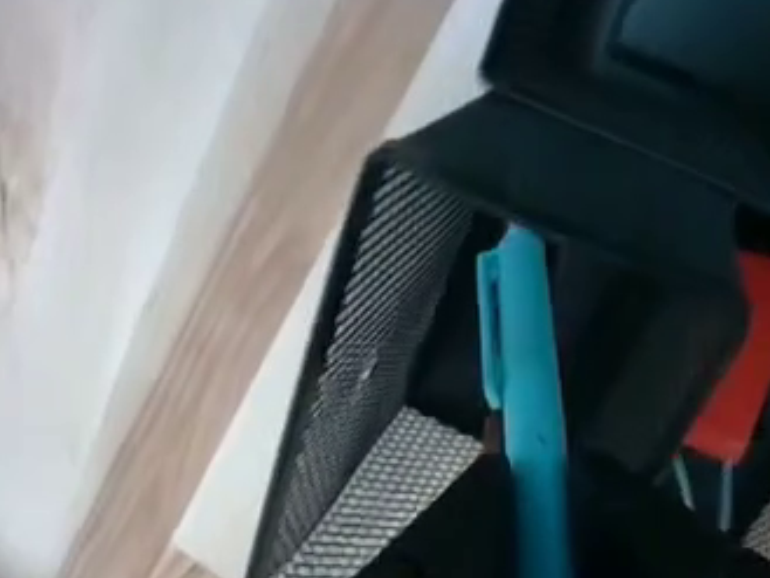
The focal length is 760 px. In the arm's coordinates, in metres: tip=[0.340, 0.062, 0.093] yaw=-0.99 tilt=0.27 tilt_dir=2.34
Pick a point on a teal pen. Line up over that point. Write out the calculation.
Teal pen: at (520, 375)
Going straight down, the gripper lands at: (547, 490)
Gap right in the image ≈ -0.003 m
Gap up in the image ≈ 0.020 m
Image right, in the arm's axes = (cos(yaw), sin(yaw)) = (cos(-0.99), sin(-0.99)) = (0.549, -0.836)
Image up, in the arm's axes = (-sin(yaw), cos(yaw)) = (0.836, 0.549)
Move = gap right × image right + gap up × image up = -0.003 × (0.549, -0.836) + 0.020 × (0.836, 0.549) = (0.015, 0.013) m
Goal = tip + move = (0.340, 0.062) + (0.015, 0.013) = (0.355, 0.075) m
Length of the move = √(0.015² + 0.013²) = 0.01985 m
Lined up to begin with (within 0.02 m)? 0.01985 < 0.02, so yes
